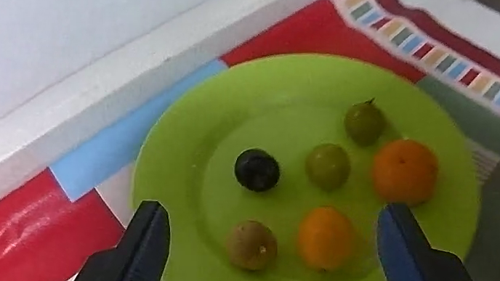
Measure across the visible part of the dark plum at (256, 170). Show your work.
Physical span ≈ 2.9 cm
Edge pixels: (240, 154), (273, 187)
Apparent span = √((273 - 240)² + (187 - 154)²) = 47 px
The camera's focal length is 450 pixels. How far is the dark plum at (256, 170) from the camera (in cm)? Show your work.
Depth = focal length · physical span / apparent span = 450 · 2.9 / 47 = 27.8 cm
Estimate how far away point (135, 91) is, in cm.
31.2
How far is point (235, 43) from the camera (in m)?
0.359
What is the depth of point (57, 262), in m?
0.244
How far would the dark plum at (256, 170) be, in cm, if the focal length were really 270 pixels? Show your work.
Depth = focal length · physical span / apparent span = 270 · 2.9 / 47 = 16.7 cm
